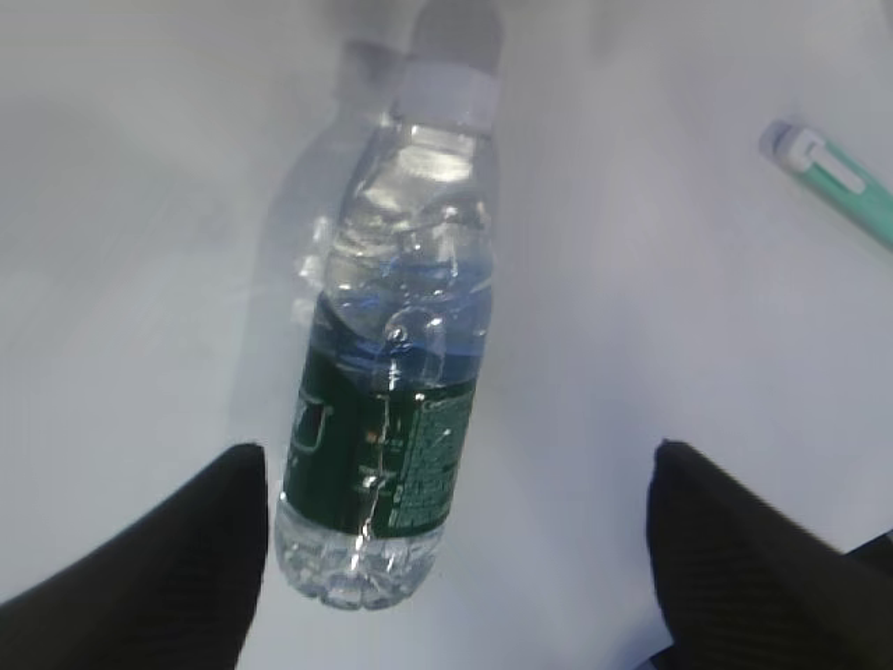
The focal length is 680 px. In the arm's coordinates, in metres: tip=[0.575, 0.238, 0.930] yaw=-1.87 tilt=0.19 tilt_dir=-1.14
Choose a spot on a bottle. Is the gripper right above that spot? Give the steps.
Bottle: at (401, 320)
Spot straight below the gripper: (413, 339)
Error right in the picture ≈ -0.003 m
Error up in the picture ≈ 0.006 m
Picture right, in the arm's axes = (cos(yaw), sin(yaw)) = (cos(-1.87), sin(-1.87)) = (-0.295, -0.956)
Picture up, in the arm's axes = (-sin(yaw), cos(yaw)) = (0.956, -0.295)
Move = error right · picture right + error up · picture up = -0.003 · (-0.295, -0.956) + 0.006 · (0.956, -0.295) = (0.007, 0.001) m
Goal = tip + move = (0.575, 0.238) + (0.007, 0.001) = (0.582, 0.239) m
Length of the move = √(0.007² + 0.001²) = 0.007 m
Lined up (within 0.02 m)? 0.007 < 0.02, so yes
